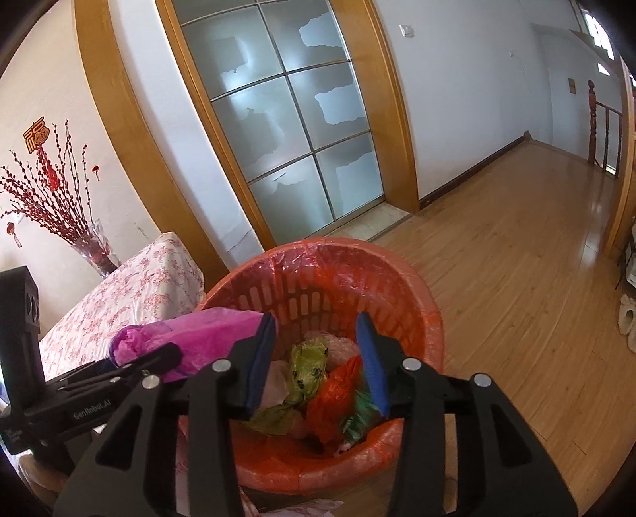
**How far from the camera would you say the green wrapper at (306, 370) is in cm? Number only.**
33.7

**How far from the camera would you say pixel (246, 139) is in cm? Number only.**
114.7

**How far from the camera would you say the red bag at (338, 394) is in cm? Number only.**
28.3

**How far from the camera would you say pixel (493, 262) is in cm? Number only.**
104.3

